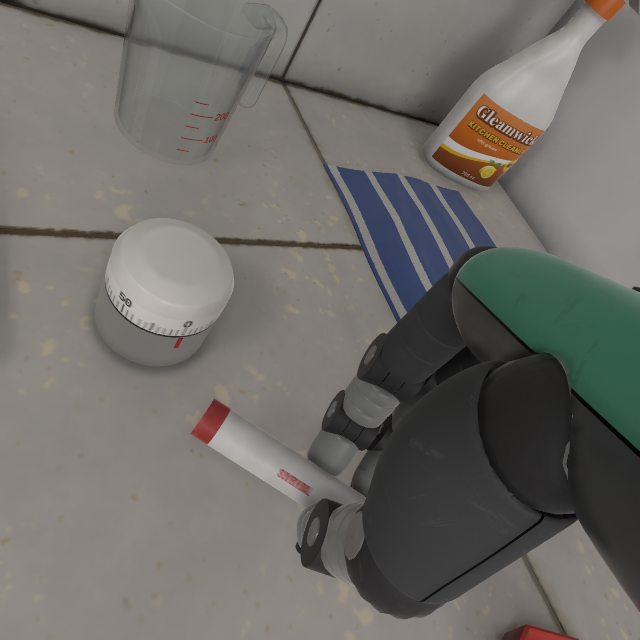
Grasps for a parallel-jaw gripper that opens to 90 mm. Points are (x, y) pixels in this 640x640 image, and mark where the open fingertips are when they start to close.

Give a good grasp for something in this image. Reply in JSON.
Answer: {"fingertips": [[86, 261], [236, 324]]}

